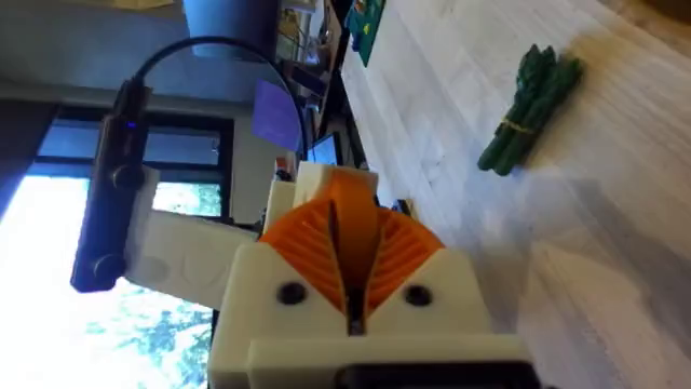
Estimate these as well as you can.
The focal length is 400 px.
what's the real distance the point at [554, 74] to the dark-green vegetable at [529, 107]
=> 27 mm
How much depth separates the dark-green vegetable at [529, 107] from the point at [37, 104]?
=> 2463 mm
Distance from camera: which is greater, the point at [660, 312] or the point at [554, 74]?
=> The point at [554, 74]
